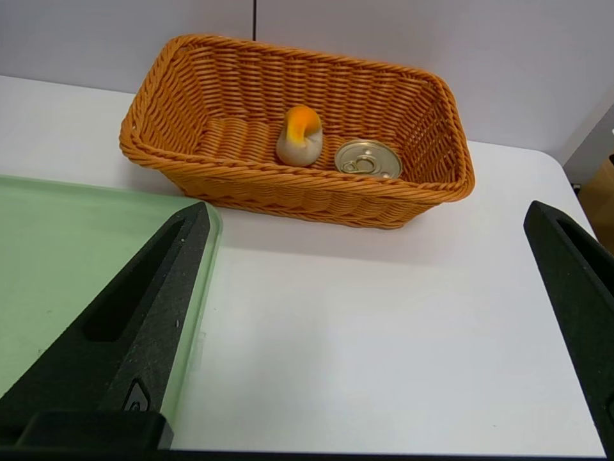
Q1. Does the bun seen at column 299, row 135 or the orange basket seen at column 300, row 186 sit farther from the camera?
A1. The bun is further away.

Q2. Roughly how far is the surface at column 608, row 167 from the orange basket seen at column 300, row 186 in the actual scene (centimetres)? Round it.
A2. That's roughly 209 centimetres.

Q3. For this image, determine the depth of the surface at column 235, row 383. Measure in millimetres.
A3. The camera is 304 millimetres from the surface at column 235, row 383.

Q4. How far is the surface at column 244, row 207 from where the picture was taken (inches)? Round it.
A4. It's about 16 inches away.

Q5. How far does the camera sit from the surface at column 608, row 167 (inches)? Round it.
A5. It's roughly 73 inches from the lens.

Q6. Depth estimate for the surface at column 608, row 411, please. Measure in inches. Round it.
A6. 3 inches from the camera.

